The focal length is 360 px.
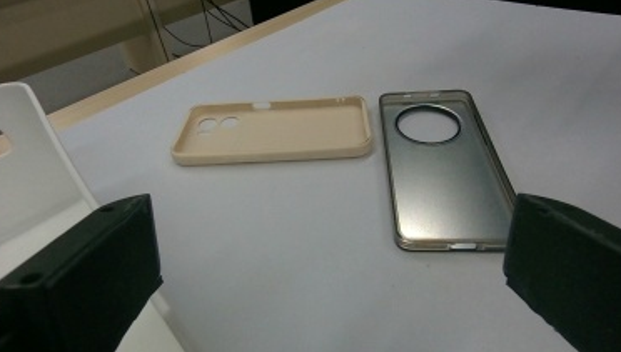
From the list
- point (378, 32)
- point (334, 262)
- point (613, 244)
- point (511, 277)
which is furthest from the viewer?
point (378, 32)

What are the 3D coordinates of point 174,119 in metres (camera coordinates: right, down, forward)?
(-0.135, -0.056, 0.356)

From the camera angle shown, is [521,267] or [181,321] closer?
[521,267]

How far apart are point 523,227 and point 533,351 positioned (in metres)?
0.133

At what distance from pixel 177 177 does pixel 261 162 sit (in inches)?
2.67

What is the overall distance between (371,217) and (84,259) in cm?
19.8

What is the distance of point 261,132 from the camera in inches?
12.77

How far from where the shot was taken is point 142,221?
0.081 m

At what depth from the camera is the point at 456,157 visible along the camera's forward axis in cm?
28.1

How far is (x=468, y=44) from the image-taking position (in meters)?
0.425

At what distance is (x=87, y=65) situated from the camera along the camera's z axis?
2.183 m

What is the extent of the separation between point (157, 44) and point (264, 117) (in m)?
1.540

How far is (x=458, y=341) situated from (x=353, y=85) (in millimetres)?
266

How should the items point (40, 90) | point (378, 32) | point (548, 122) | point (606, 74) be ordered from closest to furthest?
point (548, 122)
point (606, 74)
point (378, 32)
point (40, 90)

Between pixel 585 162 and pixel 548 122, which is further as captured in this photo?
pixel 548 122

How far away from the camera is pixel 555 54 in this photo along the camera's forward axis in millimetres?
390

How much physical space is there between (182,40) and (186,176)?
214.0cm

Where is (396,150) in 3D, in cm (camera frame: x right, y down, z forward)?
(6.9, -2.0, 29.3)

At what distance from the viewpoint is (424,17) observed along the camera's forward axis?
501 mm

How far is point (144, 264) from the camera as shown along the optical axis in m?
0.081

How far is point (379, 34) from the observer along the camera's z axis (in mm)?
471

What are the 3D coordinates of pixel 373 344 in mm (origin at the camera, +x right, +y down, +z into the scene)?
(31, 84, 180)

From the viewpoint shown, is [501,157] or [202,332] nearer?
[202,332]
